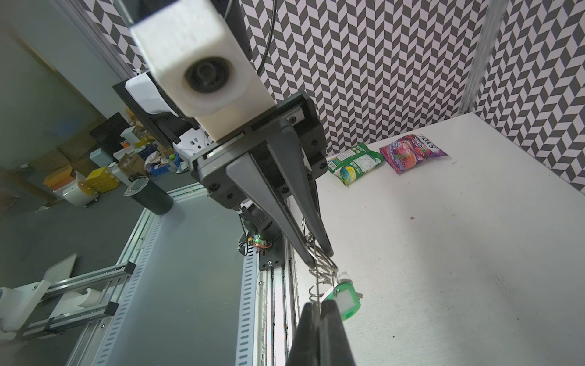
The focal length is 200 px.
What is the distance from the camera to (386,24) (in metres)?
0.524

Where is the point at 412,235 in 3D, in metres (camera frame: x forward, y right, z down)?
(0.493, 0.248, 0.096)

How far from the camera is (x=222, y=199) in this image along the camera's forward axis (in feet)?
0.521

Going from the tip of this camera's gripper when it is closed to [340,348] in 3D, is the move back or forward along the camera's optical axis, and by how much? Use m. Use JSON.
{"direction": "back", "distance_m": 0.030}

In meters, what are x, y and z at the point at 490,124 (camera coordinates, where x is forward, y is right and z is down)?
(0.651, 0.576, -0.203)

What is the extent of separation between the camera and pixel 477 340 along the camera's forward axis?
35.1 cm

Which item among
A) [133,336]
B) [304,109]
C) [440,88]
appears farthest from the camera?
[440,88]

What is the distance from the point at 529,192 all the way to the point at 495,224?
131 millimetres

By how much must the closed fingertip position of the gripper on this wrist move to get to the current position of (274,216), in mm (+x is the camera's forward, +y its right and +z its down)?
(31, -22, -36)

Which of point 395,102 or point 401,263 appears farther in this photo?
point 395,102

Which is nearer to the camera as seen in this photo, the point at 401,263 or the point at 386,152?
the point at 401,263

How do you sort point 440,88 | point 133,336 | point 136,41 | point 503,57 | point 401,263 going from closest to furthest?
point 136,41 → point 401,263 → point 133,336 → point 503,57 → point 440,88

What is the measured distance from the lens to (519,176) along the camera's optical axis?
0.525 meters

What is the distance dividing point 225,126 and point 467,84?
0.844 m

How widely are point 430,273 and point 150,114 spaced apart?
626mm

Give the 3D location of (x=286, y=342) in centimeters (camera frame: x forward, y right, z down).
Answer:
(41.5, -4.7, 28.6)

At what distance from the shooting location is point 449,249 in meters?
0.453

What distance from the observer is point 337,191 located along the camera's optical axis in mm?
632

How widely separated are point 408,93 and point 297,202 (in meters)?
0.695

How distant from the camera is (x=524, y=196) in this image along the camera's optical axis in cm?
48.8

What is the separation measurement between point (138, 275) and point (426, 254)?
796 mm

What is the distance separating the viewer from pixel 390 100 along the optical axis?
666mm

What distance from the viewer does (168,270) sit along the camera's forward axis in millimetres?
597

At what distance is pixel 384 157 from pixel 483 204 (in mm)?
278

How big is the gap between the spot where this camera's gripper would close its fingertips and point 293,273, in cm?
43.0

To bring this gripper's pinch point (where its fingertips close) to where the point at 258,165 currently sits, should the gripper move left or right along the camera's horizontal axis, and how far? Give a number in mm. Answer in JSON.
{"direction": "left", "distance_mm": 37}
